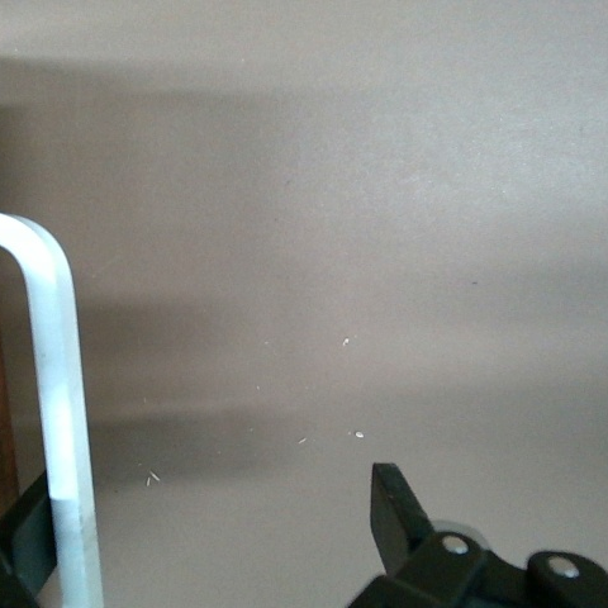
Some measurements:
Q: Based on the wrist camera image, which vertical direction must the end effector shift to point directly at the white handle near x=33, y=247?
Camera frame says up.
What's the camera depth reading for the white handle near x=33, y=247? A rough figure will do.
The camera is 0.12 meters from the white handle near x=33, y=247.
I'm aiming for the white handle near x=33, y=247: left or right from here?
Looks like left.
